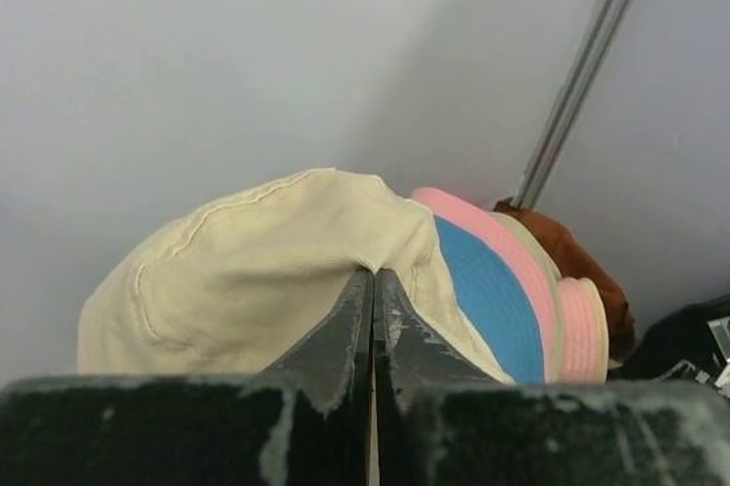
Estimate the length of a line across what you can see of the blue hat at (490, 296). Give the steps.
Physical size: about 17.3 cm
Opposite edges: (434, 215), (543, 372)
Size in pixels = sqrt((543 - 434)^2 + (372 - 215)^2) = 191 px
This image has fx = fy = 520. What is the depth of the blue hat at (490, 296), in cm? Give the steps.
Distance from the camera = focal length * physical size / size in pixels = 520 * 17.3 / 191 = 47.1 cm
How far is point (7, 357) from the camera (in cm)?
55.4
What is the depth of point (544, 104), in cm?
78.6
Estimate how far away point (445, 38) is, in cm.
57.3
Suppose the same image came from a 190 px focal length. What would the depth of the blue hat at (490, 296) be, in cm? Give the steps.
Distance from the camera = focal length * physical size / size in pixels = 190 * 17.3 / 191 = 17.2 cm
